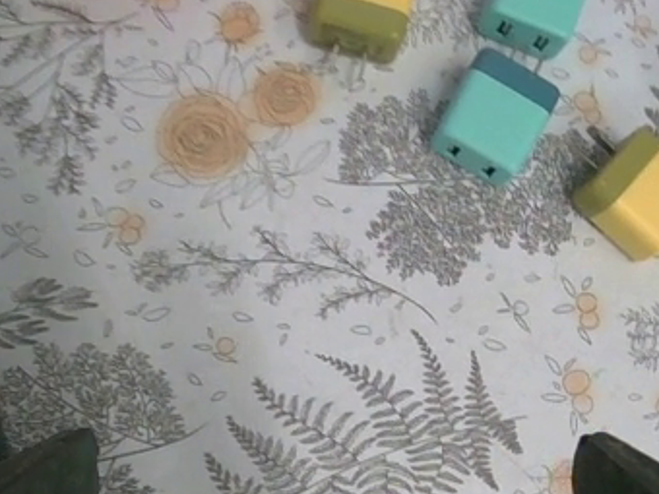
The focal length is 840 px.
The teal plug at (501, 103) has a width of 41 mm.
The camera is separated from the teal plug at (501, 103) by 356 mm.
